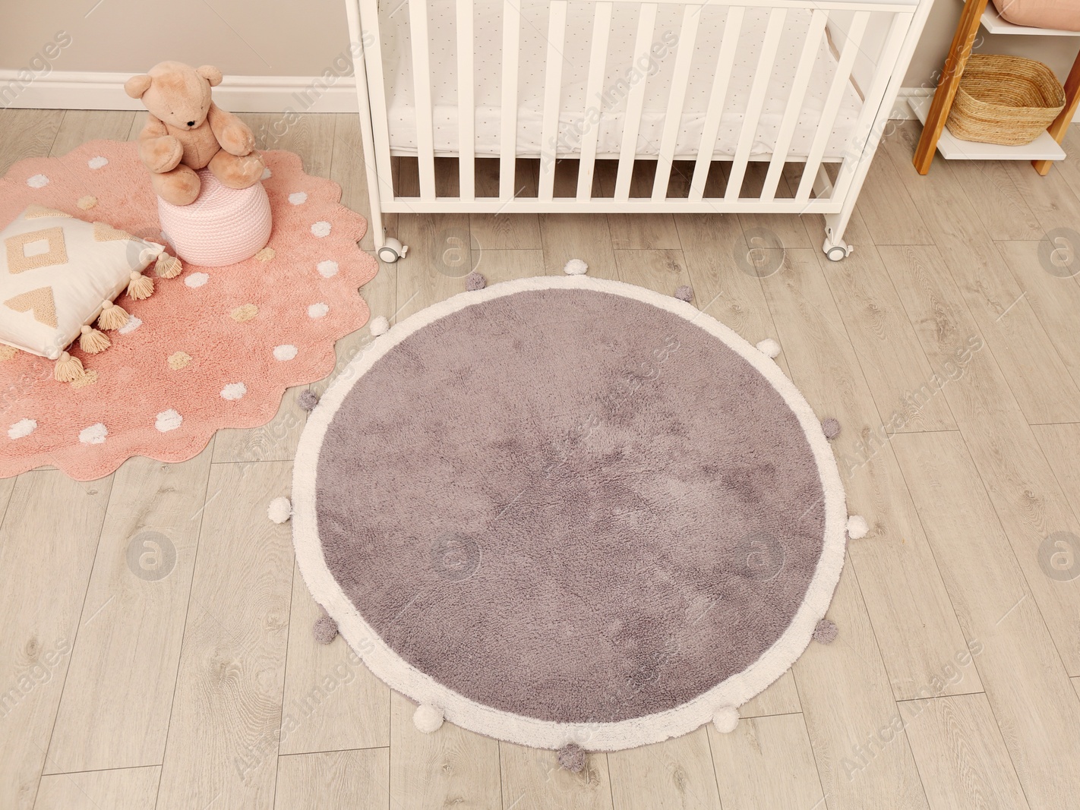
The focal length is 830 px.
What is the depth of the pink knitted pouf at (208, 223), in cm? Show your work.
Edges: (159, 217), (272, 217)
Physical span ≈ 26.7 cm
Span in the image = 272 - 159 = 113 px
Depth = focal length * physical span / span in the image = 830 * 26.7 / 113 = 196.1 cm
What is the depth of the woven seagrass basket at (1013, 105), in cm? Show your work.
Edges: (953, 99), (1066, 99)
Physical span ≈ 33.5 cm
Span in the image = 1066 - 953 = 113 px
Depth = focal length * physical span / span in the image = 830 * 33.5 / 113 = 246.1 cm
